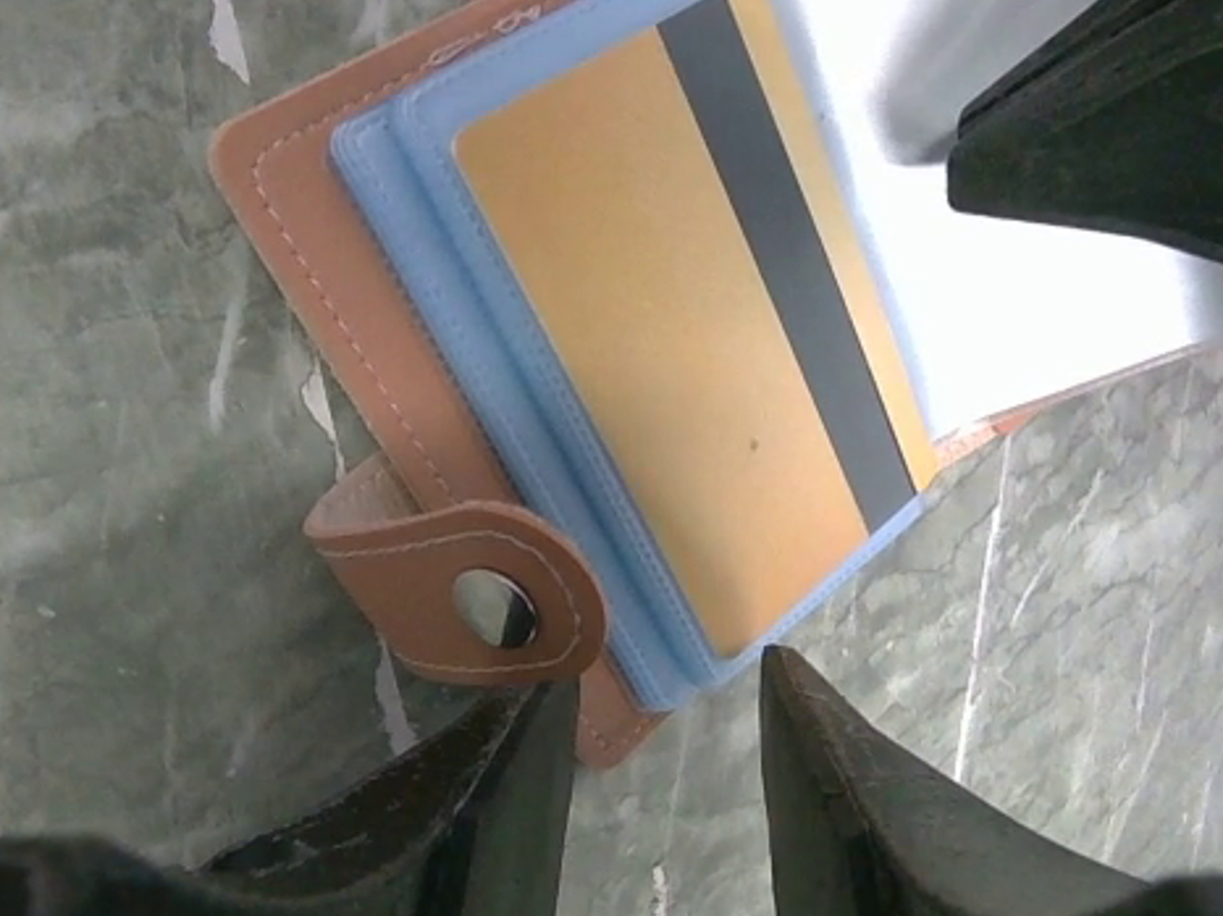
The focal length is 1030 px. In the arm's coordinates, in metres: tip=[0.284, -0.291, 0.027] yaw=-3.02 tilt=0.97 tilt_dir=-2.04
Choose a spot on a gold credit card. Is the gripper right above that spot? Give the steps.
Gold credit card: at (657, 190)
Spot straight below the gripper: (655, 658)
Offset right in the image ~ -0.004 m
Offset up in the image ~ 0.066 m
Image right, in the arm's axes = (cos(yaw), sin(yaw)) = (cos(-3.02), sin(-3.02)) = (-0.993, -0.121)
Image up, in the arm's axes = (-sin(yaw), cos(yaw)) = (0.121, -0.993)
Move = offset right * image right + offset up * image up = -0.004 * (-0.993, -0.121) + 0.066 * (0.121, -0.993) = (0.012, -0.065) m
New position = tip + move = (0.284, -0.291) + (0.012, -0.065) = (0.296, -0.356) m
Length of the move = sqrt(0.012**2 + (-0.065)**2) = 0.066 m
Lined up (within 0.02 m)? 0.066 >= 0.02, so no
